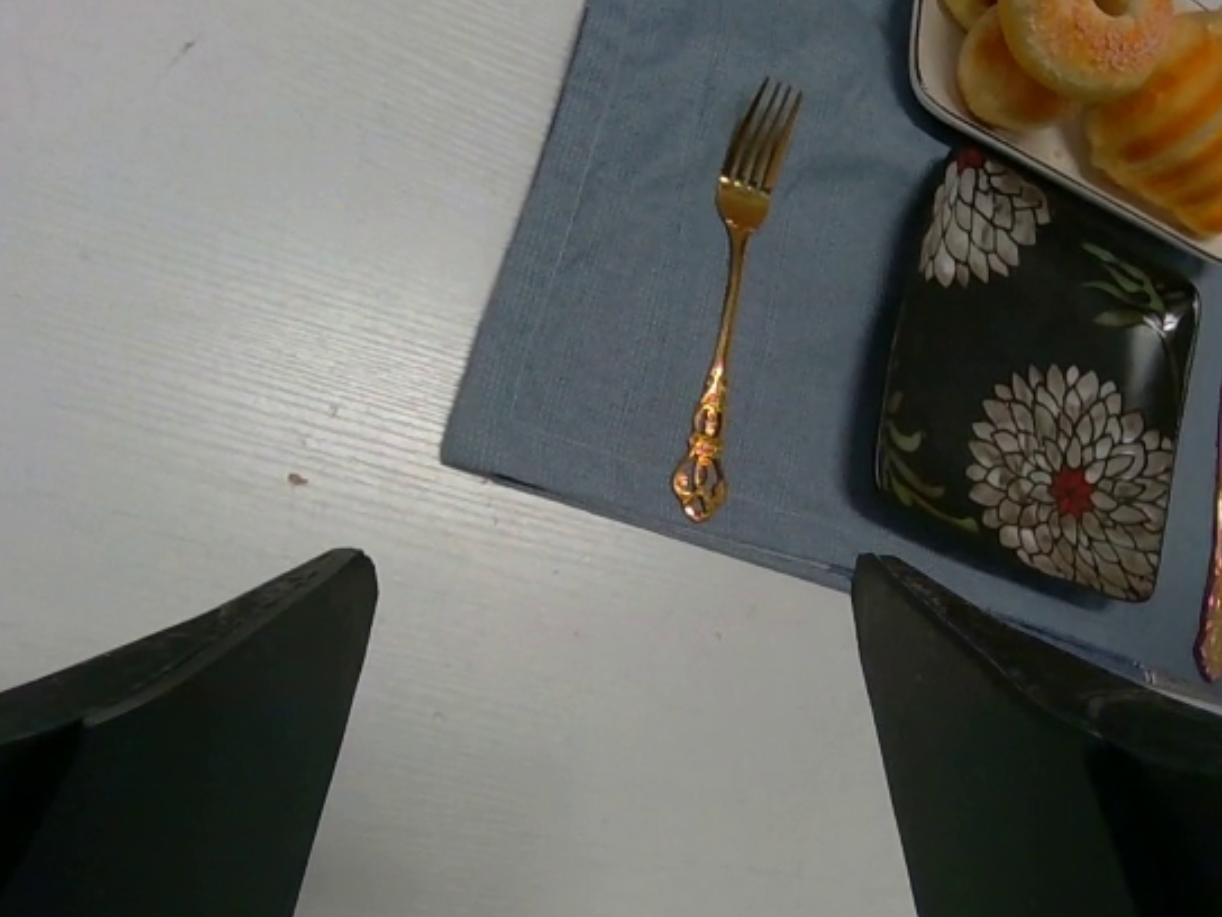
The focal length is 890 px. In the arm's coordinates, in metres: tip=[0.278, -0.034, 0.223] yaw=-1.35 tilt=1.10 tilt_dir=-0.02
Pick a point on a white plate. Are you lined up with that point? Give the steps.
White plate: at (1054, 151)
Going straight down, the gripper lands at: (401, 597)
Error right in the picture ≈ 0.333 m
Error up in the picture ≈ 0.245 m
Picture right, in the arm's axes = (cos(yaw), sin(yaw)) = (cos(-1.35), sin(-1.35)) = (0.219, -0.976)
Picture up, in the arm's axes = (-sin(yaw), cos(yaw)) = (0.976, 0.219)
Move = error right * picture right + error up * picture up = 0.333 * (0.219, -0.976) + 0.245 * (0.976, 0.219) = (0.312, -0.271) m
Target = tip + move = (0.278, -0.034) + (0.312, -0.271) = (0.590, -0.305) m
Distance to move = sqrt(0.312^2 + (-0.271)^2) = 0.413 m
Lined up (within 0.02 m)? 0.413 >= 0.02, so no
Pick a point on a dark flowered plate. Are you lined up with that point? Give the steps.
Dark flowered plate: at (1041, 358)
Going straight down, the gripper lands at: (401, 597)
Error right in the picture ≈ 0.323 m
Error up in the picture ≈ 0.129 m
Picture right, in the arm's axes = (cos(yaw), sin(yaw)) = (cos(-1.35), sin(-1.35)) = (0.219, -0.976)
Picture up, in the arm's axes = (-sin(yaw), cos(yaw)) = (0.976, 0.219)
Move = error right * picture right + error up * picture up = 0.323 * (0.219, -0.976) + 0.129 * (0.976, 0.219) = (0.197, -0.287) m
Target = tip + move = (0.278, -0.034) + (0.197, -0.287) = (0.475, -0.321) m
Distance to move = sqrt(0.197^2 + (-0.287)^2) = 0.348 m
Lined up (within 0.02 m)? 0.348 >= 0.02, so no
